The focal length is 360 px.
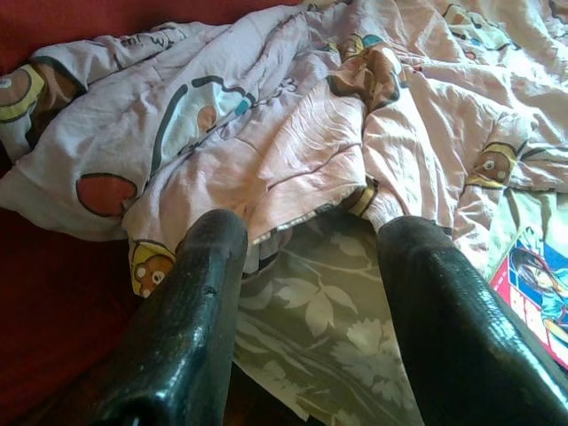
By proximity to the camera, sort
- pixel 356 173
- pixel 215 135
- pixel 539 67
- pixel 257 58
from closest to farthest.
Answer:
pixel 356 173 < pixel 215 135 < pixel 257 58 < pixel 539 67

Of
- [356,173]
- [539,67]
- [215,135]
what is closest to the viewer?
[356,173]

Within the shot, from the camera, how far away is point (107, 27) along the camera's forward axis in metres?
0.405

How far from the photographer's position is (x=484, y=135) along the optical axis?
470 millimetres

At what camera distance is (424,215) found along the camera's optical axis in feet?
1.320

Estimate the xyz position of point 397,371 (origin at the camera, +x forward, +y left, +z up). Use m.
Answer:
(0.356, -0.113, -0.159)

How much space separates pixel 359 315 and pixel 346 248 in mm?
72

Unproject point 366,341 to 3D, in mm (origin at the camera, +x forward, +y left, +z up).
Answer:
(365, -83, -131)

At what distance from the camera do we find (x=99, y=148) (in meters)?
0.364

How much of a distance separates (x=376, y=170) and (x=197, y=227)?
0.320m

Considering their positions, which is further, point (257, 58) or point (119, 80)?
point (257, 58)

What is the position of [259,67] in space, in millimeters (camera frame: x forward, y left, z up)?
(507, 36, 207)

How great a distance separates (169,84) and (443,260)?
404 millimetres

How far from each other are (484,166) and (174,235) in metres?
0.391

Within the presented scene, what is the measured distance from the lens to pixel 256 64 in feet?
1.665

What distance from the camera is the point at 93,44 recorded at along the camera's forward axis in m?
0.386

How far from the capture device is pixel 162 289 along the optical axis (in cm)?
6.7

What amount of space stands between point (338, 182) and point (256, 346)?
0.251 m

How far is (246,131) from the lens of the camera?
44.3 centimetres

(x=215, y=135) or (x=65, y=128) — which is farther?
(x=215, y=135)

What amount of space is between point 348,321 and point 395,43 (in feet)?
1.874

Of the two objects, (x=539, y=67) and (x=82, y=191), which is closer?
(x=82, y=191)

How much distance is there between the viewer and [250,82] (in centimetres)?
48.2
